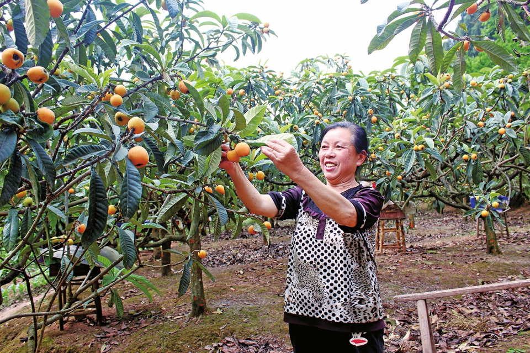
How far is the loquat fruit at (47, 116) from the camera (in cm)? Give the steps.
Edges: (37, 116), (55, 116)
Physical size ≈ 4.6 cm
Size in the image = 55 - 37 = 18 px
Focal length ≈ 330 px
Depth = focal length * physical size / size in the image = 330 * 4.6 / 18 = 84.3 cm
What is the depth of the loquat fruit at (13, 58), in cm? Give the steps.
Edges: (1, 58), (24, 58)
Physical size ≈ 5.6 cm
Size in the image = 24 - 1 = 23 px
Depth = focal length * physical size / size in the image = 330 * 5.6 / 23 = 80.3 cm
